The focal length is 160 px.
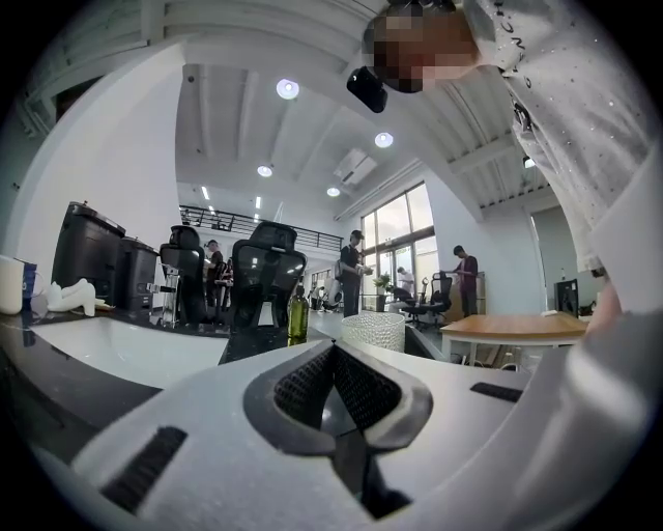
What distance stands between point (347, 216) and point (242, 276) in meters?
5.955

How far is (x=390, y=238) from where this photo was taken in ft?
16.949

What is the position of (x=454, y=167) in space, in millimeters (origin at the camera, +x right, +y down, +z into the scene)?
(1743, -1398, 1696)

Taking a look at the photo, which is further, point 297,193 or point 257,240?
point 297,193

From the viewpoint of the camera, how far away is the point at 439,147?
151.7 centimetres

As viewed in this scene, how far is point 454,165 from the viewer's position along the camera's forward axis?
66.56 inches

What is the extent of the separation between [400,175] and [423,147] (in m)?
3.287

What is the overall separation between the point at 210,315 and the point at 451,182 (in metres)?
3.370

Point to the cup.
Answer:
(373, 330)

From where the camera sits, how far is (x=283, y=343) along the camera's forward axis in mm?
365

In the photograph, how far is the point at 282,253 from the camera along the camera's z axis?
3.231ft

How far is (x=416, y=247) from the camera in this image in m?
4.347

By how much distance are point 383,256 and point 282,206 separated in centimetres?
437.1

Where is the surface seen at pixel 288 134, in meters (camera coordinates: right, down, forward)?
(-1.421, -4.177, 4.053)

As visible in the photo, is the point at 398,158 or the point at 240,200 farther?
the point at 240,200

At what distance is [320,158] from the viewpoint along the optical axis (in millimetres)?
4831

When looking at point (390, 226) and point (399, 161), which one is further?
point (390, 226)

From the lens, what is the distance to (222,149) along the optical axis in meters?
4.165
